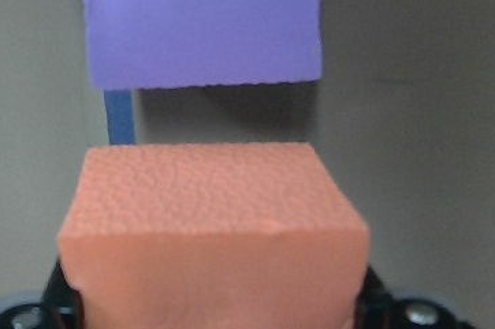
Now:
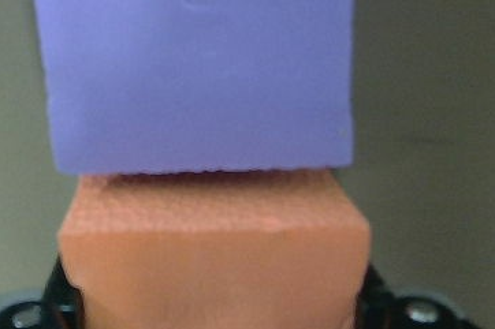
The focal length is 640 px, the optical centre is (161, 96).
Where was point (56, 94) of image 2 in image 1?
[93, 24]
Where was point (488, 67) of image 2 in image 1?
[442, 19]
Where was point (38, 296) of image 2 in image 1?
on the gripper
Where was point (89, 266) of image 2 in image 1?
moved
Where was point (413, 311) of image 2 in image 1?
on the gripper
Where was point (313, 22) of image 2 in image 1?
out of view
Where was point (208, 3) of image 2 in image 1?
out of view
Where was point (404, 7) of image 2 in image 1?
out of view
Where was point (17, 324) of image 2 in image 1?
on the gripper
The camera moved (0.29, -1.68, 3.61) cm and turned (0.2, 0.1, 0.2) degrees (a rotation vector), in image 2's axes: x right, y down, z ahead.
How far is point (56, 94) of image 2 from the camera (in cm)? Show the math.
In image 1: (93, 24)
Lens distortion: small
With the camera's turn undone = (93, 24) rotated by (-0.2, -0.1, -0.2) degrees = (92, 26)
Parallax in y = 26 - 94 = -68 px
Pixels from centre = 26 - 96 = -70 px
Depth = (focal length * move down - pixels from centre * move ahead) / parallax = (640 * (-1.68) - (-70) * 3.61) / (-68) = (-1075.2 - (-252.7)) / (-68) = -822.5 / (-68) = 12.1 cm
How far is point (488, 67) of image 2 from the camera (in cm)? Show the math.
In image 1: (442, 19)
Lens distortion: small
With the camera's turn undone = (442, 19) rotated by (-0.2, -0.1, -0.2) degrees = (440, 20)
Parallax in x = 440 - 488 = -48 px
Pixels from centre = 440 - 161 = 279 px
Depth = (focal length * move right - pixels from centre * move ahead) / parallax = (640 * 0.29 - 279 * 3.61) / (-48) = (185.6 - 1007.19) / (-48) = -821.59 / (-48) = 17.1 cm
